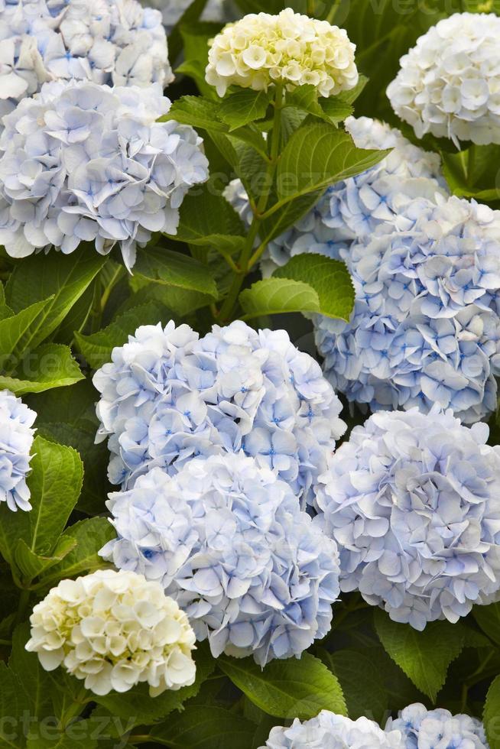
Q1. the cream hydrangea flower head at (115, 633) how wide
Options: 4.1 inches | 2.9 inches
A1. 4.1 inches

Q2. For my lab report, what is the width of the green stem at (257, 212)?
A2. 0.3 inches.

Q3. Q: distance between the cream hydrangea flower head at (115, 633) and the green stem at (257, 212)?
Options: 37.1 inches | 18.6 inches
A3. 18.6 inches

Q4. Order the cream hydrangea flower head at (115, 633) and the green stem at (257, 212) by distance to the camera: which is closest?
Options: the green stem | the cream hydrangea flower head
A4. the cream hydrangea flower head

